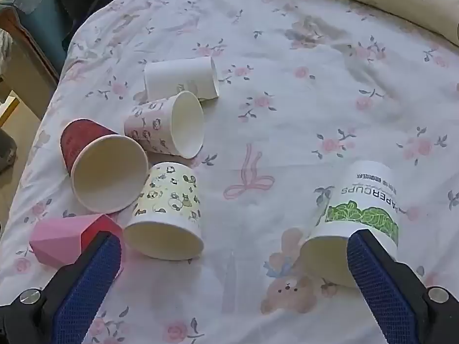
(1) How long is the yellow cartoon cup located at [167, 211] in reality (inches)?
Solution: ~3.5 in
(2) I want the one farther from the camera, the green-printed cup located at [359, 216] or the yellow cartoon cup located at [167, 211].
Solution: The yellow cartoon cup
